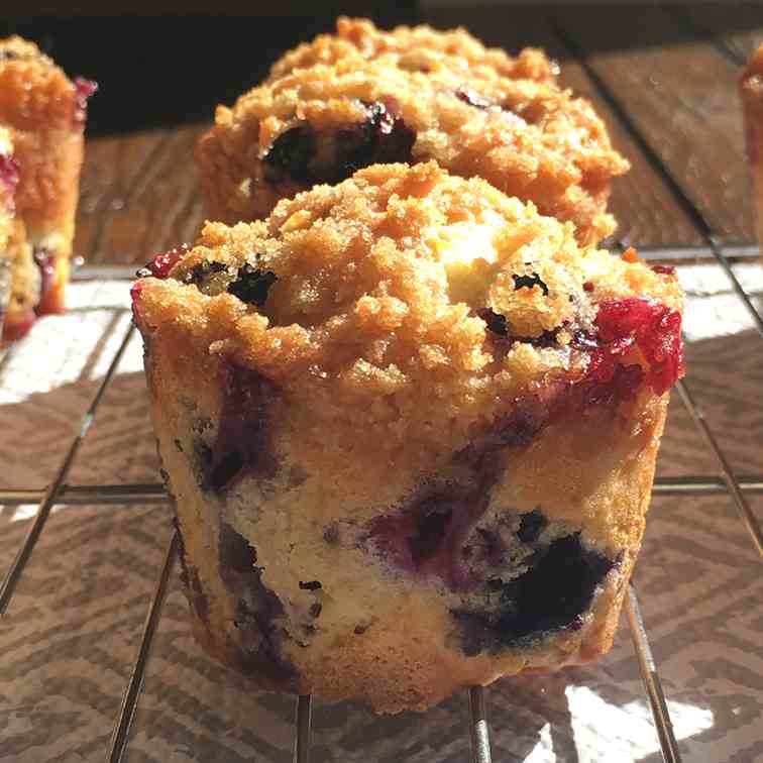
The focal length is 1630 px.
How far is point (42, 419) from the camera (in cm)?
29.3
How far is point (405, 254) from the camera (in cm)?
20.7
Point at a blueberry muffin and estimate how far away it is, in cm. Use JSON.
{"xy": [407, 433], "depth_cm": 19.7}
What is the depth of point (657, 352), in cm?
20.3
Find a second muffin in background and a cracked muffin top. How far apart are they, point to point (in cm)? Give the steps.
Second muffin in background: pixel (409, 130), depth ~ 25.5 cm
Cracked muffin top: pixel (416, 312), depth ~ 20.0 cm
Difference in the image plane ~ 3.1 cm
Depth difference = 25.5 - 20.0 = 5.5 cm
Total distance = sqrt(difference in the image plane**2 + depth difference**2) = sqrt(3.1**2 + 5.5**2) = 6.3 cm
